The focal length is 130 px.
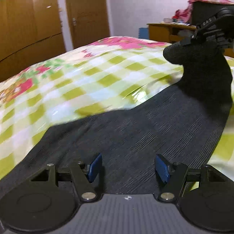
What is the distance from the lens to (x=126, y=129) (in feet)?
0.740

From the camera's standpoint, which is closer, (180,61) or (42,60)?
(180,61)

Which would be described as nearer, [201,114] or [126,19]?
[201,114]

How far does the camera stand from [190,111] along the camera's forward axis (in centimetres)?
22.6

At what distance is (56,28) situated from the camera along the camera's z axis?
5.500 feet

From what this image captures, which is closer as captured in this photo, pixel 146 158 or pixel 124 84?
pixel 146 158

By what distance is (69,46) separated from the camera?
229.7 cm

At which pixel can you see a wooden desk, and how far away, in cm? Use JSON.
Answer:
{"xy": [164, 30], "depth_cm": 126.5}

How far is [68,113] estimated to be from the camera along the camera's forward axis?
0.896 feet

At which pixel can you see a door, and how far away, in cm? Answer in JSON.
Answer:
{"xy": [89, 21], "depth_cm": 229.0}

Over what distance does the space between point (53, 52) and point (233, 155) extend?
2.415 metres

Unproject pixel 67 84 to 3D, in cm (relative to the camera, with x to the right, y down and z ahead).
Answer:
(-16.2, -10.5, 40.5)

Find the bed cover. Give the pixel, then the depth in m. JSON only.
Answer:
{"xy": [63, 86], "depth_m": 0.395}

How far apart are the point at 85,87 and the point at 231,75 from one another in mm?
375

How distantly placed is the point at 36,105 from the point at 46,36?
2036mm

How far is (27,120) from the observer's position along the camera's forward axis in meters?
0.284

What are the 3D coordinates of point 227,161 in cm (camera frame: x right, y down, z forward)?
(15.3, 6.1, 13.3)

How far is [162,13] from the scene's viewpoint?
60.61 inches

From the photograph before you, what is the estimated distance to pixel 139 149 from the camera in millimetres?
188

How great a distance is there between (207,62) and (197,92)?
75 mm
